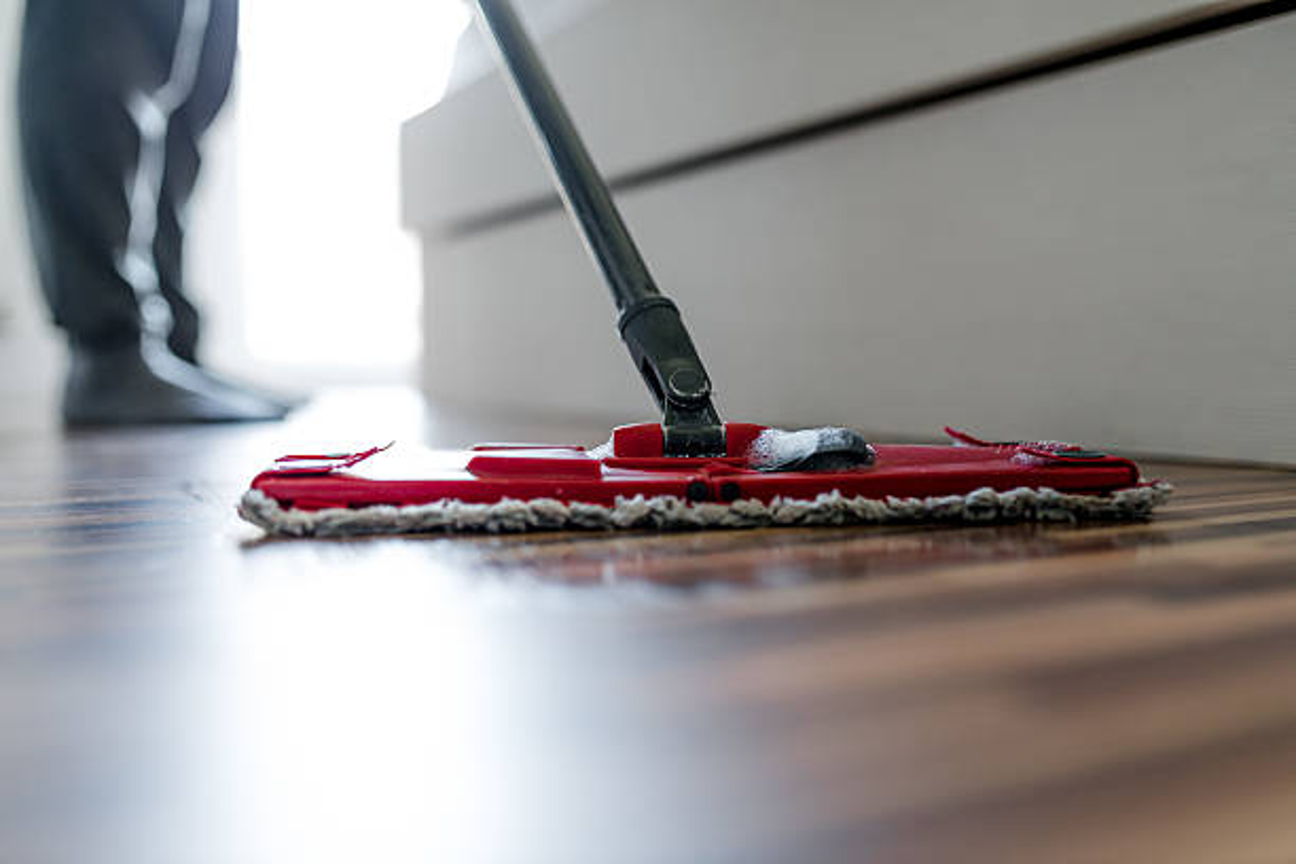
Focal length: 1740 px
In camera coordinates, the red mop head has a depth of 0.815 m.
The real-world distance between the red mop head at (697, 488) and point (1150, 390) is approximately 0.492 m.
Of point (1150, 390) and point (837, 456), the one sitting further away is point (1150, 390).
